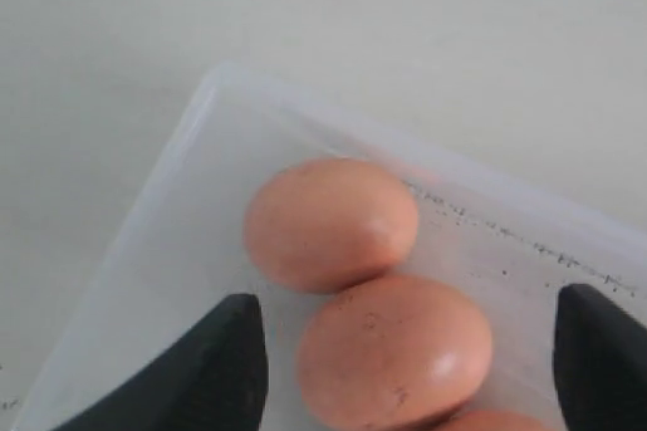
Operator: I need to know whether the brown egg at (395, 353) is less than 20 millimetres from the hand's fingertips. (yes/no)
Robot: no
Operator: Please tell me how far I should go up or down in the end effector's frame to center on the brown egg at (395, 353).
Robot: down: 28 millimetres
